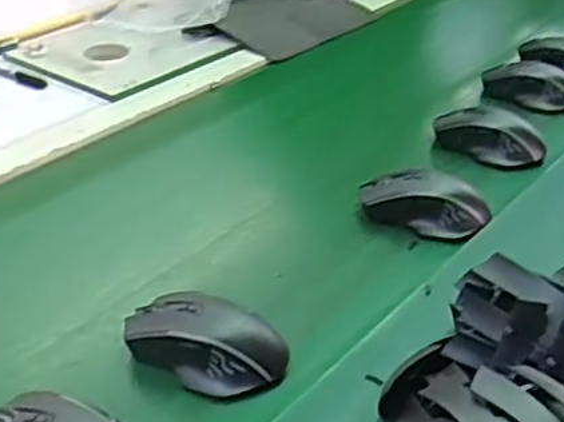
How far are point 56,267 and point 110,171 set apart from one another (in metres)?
0.15

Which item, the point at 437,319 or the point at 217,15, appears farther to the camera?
the point at 217,15

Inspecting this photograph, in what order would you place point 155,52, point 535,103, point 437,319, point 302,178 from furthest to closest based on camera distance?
1. point 155,52
2. point 535,103
3. point 302,178
4. point 437,319

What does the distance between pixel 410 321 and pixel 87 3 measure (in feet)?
2.47

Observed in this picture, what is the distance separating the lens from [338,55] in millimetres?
1068

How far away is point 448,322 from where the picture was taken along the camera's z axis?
0.58m

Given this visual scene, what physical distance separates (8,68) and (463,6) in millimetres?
800

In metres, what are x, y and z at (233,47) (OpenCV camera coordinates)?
(-0.063, -0.211, 1.052)

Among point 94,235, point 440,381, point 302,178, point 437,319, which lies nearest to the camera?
point 440,381

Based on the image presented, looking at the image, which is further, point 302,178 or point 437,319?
point 302,178

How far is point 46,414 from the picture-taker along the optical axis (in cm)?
48.2

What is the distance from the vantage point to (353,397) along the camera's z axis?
1.735 ft

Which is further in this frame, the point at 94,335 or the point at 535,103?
the point at 535,103

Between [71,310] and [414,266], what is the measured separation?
277 mm

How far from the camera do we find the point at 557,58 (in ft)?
3.20

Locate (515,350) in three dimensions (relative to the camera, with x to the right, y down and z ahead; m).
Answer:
(0.144, 0.086, 0.489)

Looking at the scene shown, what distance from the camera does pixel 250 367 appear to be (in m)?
0.54

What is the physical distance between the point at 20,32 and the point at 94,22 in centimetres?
9.7

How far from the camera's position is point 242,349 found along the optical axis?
537 millimetres

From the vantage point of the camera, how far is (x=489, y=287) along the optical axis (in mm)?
518

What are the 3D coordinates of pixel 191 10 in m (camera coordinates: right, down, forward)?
(-0.120, -0.267, 1.087)

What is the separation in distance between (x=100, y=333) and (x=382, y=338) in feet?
0.68

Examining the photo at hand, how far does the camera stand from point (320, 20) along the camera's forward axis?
1.15 m
